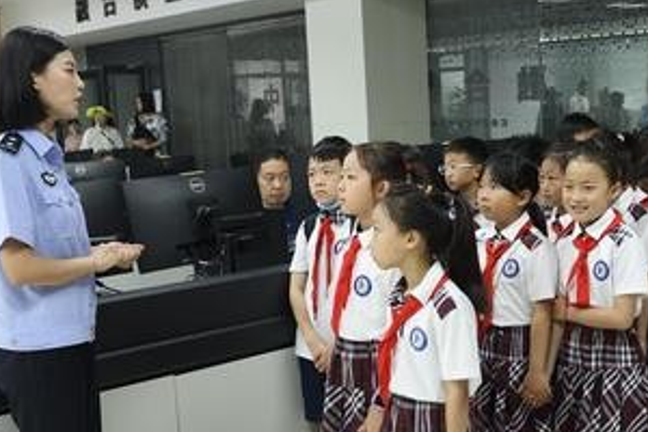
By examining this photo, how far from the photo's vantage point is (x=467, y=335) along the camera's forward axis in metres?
1.98

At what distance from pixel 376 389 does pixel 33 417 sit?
82 cm

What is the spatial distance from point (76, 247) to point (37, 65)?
0.43m

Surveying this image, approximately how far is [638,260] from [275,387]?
49.5 inches

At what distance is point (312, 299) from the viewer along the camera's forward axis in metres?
2.85

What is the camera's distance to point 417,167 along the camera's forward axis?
104 inches

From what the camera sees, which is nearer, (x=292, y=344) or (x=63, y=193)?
(x=63, y=193)

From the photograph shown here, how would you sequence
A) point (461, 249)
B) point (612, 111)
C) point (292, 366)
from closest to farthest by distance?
point (461, 249) → point (292, 366) → point (612, 111)

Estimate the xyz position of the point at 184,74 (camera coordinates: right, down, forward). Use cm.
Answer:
(-169, -174, 1196)

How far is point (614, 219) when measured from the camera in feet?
7.78

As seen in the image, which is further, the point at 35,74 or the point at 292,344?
the point at 292,344

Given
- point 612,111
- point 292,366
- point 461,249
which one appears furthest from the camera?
point 612,111

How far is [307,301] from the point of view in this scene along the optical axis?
2859 millimetres

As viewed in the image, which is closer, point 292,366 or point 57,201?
point 57,201

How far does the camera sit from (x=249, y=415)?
293 cm

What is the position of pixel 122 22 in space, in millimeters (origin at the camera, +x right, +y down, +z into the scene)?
(-2302, -2221, 11292)

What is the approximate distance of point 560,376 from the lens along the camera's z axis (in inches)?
98.2

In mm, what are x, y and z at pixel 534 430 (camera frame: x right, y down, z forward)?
(583, 596, 2510)

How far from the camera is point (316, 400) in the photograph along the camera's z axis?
2.99 meters

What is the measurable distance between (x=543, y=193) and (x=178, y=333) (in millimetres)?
1186

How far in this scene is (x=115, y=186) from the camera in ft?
10.2

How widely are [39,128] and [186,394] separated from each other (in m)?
0.91

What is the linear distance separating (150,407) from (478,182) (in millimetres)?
1149
